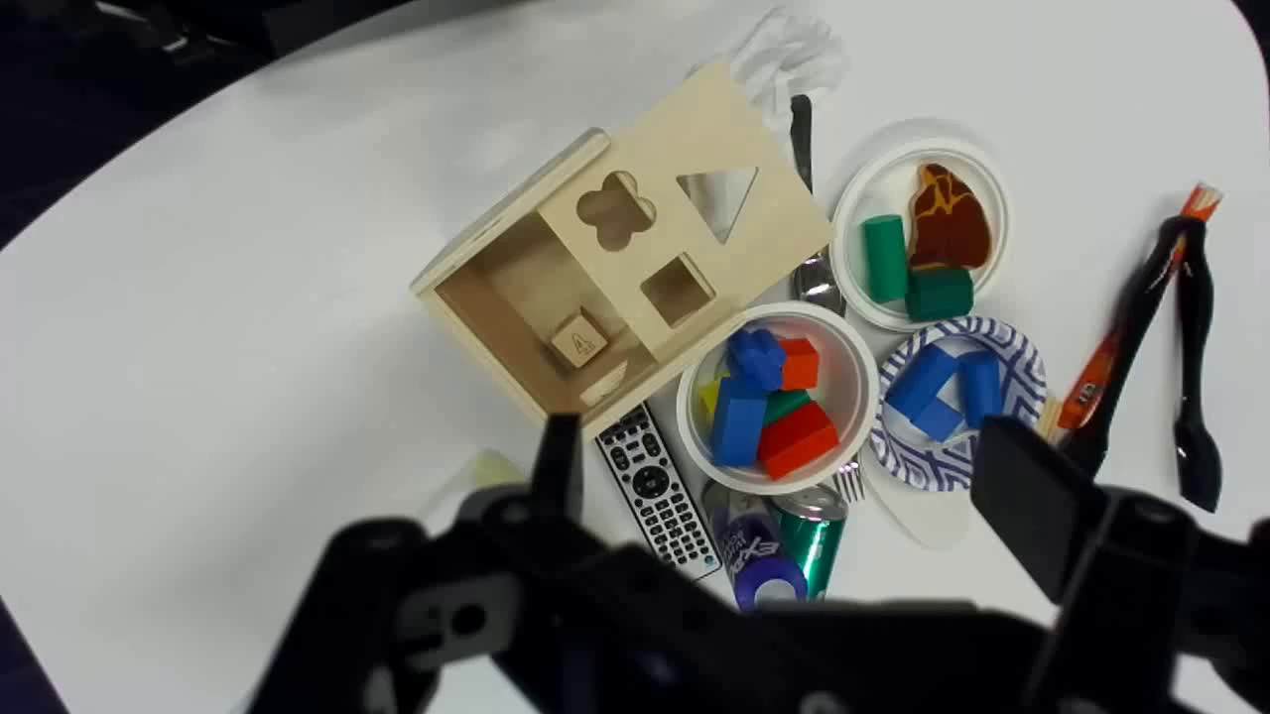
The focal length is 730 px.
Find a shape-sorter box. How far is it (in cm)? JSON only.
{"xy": [556, 307], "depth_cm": 55.9}
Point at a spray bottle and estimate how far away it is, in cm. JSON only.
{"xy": [749, 546], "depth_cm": 52.5}
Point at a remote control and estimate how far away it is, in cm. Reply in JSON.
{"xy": [658, 489], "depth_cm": 61.9}
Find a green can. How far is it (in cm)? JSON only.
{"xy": [814, 536], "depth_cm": 58.8}
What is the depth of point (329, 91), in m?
0.507
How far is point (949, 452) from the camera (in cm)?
63.5
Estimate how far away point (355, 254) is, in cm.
54.3
